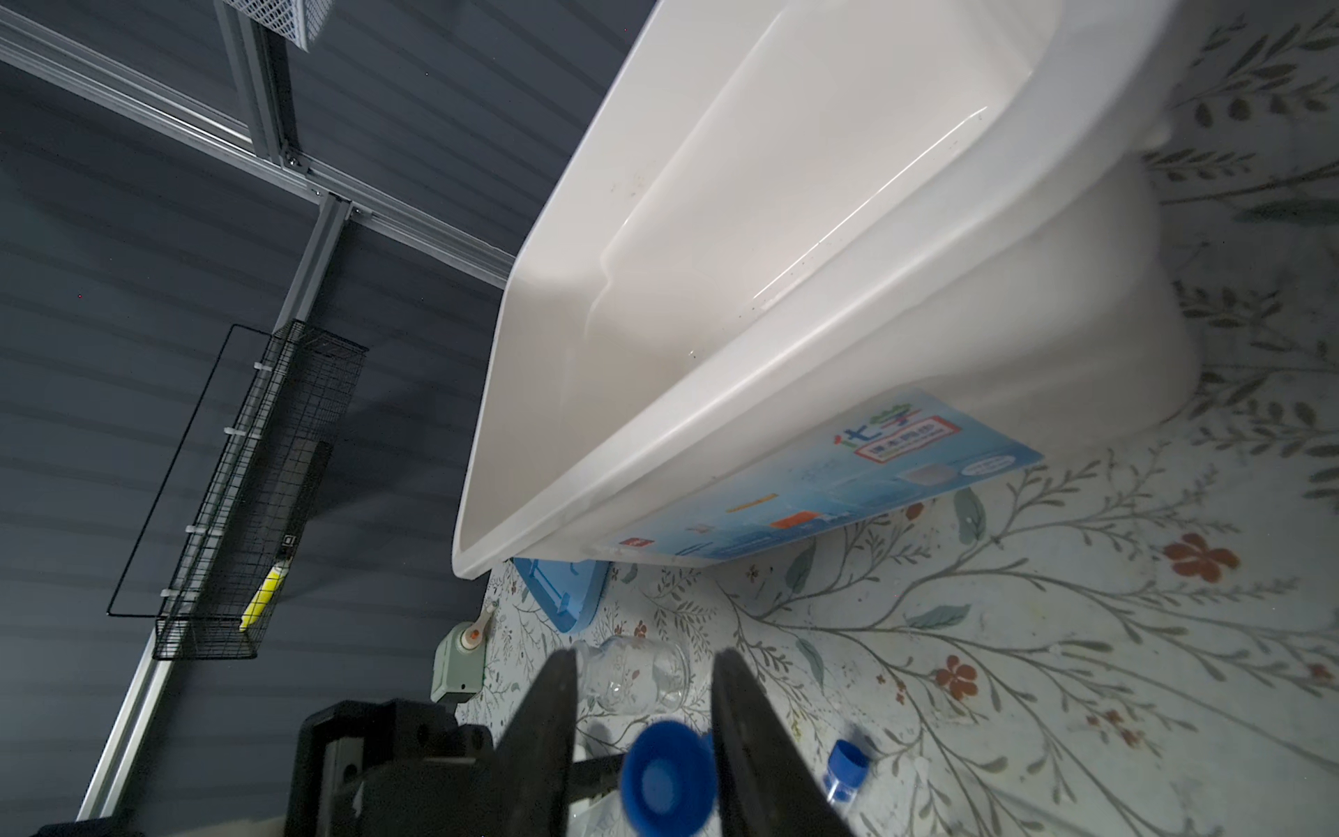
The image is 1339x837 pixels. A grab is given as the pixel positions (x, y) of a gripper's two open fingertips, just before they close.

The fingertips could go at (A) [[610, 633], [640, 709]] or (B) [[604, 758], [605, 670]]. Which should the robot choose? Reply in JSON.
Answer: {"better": "A", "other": "slips"}

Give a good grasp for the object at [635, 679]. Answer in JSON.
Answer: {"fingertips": [[626, 625], [630, 725]]}

